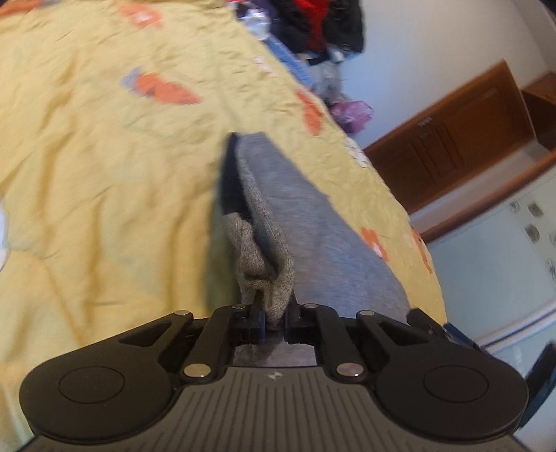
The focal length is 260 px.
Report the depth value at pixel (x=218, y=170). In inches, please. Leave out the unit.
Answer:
9.7
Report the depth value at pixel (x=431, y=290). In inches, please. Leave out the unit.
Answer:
26.6
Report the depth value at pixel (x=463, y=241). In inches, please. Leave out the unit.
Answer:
48.7
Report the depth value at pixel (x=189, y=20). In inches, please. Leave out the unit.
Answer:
13.4
